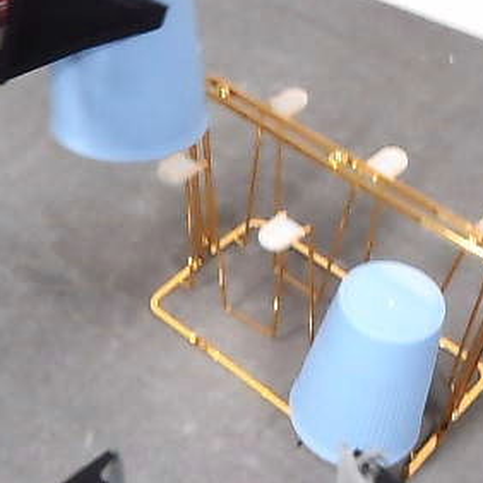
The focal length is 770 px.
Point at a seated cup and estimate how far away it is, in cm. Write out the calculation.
Location: (370, 367)
Endpoints: (311, 349), (432, 379)
Span in pixels = √((432 − 311)² + (379 − 349)²) = 125 px
Physical span ≈ 6.8 cm
Depth = focal length × physical span / span in pixels = 770 × 6.8 / 125 = 41.9 cm
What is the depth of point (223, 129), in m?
0.71
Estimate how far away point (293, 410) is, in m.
0.47
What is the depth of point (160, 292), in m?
0.58
